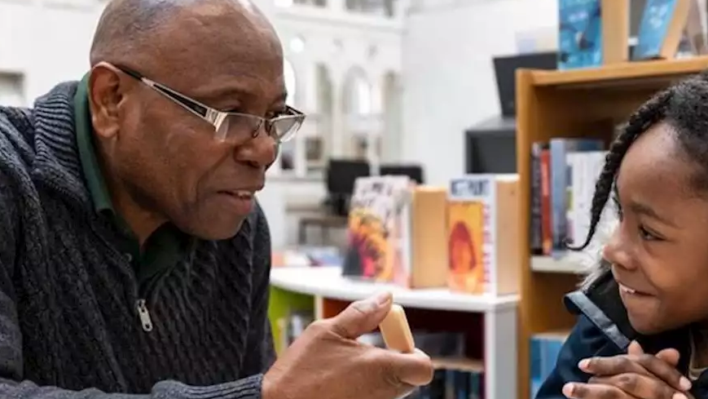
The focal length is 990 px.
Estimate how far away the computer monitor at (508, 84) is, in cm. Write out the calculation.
Edge pixels: (512, 54), (512, 117)
Physical size ≈ 20.1 cm
Size in the image = 117 - 54 = 63 px
Distance = focal length × physical size / size in the image = 990 × 20.1 / 63 = 315.9 cm
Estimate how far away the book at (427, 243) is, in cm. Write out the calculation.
Edge pixels: (427, 186), (427, 288)
Physical size ≈ 28.0 cm
Size in the image = 288 - 186 = 102 px
Distance = focal length × physical size / size in the image = 990 × 28.0 / 102 = 271.8 cm
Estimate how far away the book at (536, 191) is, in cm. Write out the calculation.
Edge pixels: (537, 142), (534, 253)
Physical size ≈ 28.6 cm
Size in the image = √((537 - 534)² + (253 - 142)²) = 111 px
Distance = focal length × physical size / size in the image = 990 × 28.6 / 111 = 255.1 cm
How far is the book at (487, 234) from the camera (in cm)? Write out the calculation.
Edge pixels: (481, 174), (483, 292)
Physical size ≈ 30.8 cm
Size in the image = √((483 - 481)² + (292 - 174)²) = 118 px
Distance = focal length × physical size / size in the image = 990 × 30.8 / 118 = 258.4 cm
